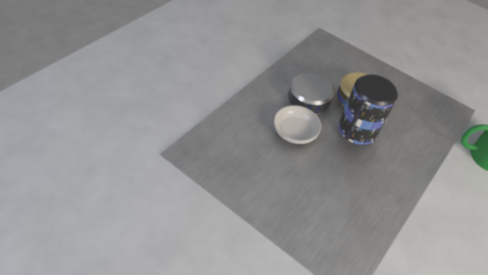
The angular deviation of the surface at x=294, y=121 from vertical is 90°.
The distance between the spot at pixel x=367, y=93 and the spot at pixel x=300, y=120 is 14 cm.
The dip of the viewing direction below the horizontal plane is 50°.
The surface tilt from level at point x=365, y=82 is 0°.
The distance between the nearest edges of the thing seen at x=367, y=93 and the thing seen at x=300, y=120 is 4 cm.
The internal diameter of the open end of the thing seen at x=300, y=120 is 8 cm.
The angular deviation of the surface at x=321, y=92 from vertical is 90°.
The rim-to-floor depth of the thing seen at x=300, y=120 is 2 cm.
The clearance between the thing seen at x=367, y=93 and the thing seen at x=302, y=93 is 3 cm.
